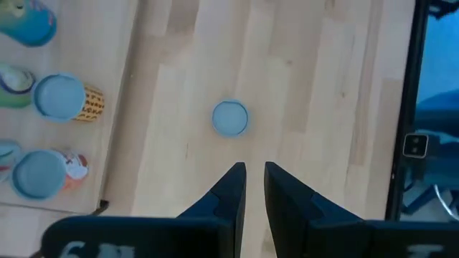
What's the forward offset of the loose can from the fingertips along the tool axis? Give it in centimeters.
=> 28.1 cm
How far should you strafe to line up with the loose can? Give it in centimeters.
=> Left: 1.4 cm
